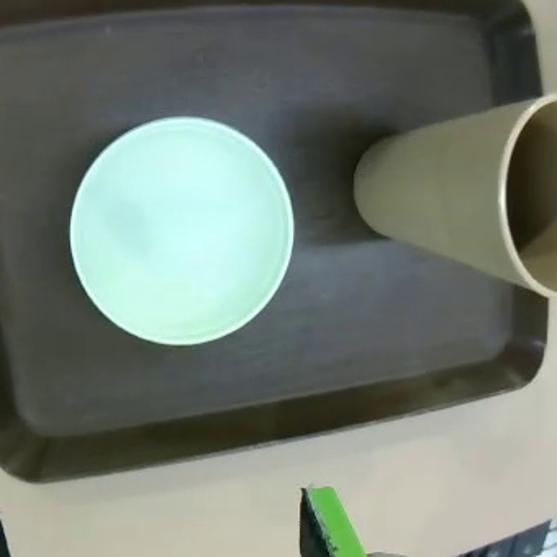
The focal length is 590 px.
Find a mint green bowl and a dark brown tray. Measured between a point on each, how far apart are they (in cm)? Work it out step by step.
Mint green bowl: pixel (181, 228), depth ≈ 34.3 cm
Dark brown tray: pixel (185, 27), depth ≈ 32.5 cm
Difference across the image ≈ 12.1 cm
Depth difference = 34.3 − 32.5 = 1.8 cm
Straight-line distance = √(difference across the image² + depth difference²) = √(12.1² + 1.8²) = 12.2 cm
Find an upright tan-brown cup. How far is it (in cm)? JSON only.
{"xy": [495, 199], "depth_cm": 20.5}
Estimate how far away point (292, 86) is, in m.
0.343
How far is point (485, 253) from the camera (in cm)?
22.8
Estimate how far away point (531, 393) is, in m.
0.432
